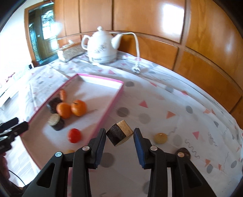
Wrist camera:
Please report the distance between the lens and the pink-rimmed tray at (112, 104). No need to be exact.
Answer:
22 centimetres
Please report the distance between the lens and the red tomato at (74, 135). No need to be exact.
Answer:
16 centimetres
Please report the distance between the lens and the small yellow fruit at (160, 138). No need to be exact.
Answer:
17 centimetres
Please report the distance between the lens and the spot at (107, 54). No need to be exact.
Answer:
38 centimetres
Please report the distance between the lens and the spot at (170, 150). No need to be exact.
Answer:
17 centimetres
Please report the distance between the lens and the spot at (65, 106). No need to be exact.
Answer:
19 centimetres
